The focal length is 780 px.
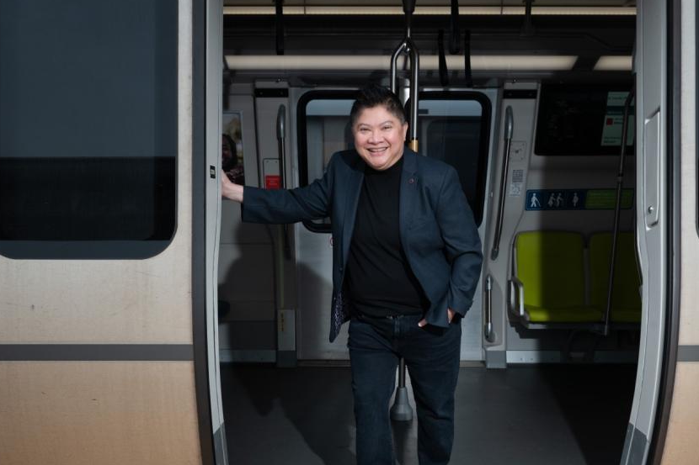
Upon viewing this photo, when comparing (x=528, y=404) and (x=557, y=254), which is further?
(x=557, y=254)

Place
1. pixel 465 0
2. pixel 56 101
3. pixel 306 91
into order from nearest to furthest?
pixel 56 101 < pixel 465 0 < pixel 306 91

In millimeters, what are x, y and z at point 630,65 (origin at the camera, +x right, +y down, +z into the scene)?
(1906, -1137, 5245)

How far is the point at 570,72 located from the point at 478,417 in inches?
97.6

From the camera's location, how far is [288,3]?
4.76m

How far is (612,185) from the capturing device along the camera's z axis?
590 cm

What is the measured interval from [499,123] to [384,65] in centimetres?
101

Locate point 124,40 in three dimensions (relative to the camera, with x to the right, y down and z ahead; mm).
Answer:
(-806, -687, 2799)

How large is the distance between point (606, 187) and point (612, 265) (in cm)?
81

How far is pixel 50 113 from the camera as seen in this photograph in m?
2.80

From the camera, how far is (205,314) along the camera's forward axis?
2.79 meters

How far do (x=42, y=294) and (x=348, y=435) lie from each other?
2.06 m

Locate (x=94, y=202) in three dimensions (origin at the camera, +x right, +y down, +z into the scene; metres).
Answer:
(-0.91, -0.11, 2.80)

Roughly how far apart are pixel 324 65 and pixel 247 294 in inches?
73.8

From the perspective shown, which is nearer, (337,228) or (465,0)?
(337,228)

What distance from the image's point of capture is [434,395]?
324 cm

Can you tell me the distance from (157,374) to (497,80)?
11.9 feet

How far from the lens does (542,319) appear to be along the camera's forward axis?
5.60m

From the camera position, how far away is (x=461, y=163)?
5.83 m

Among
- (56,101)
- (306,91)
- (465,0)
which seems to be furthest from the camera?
(306,91)

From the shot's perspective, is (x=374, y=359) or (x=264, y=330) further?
(x=264, y=330)

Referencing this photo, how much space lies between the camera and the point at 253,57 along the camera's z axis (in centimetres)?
538

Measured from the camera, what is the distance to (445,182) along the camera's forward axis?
3078 mm
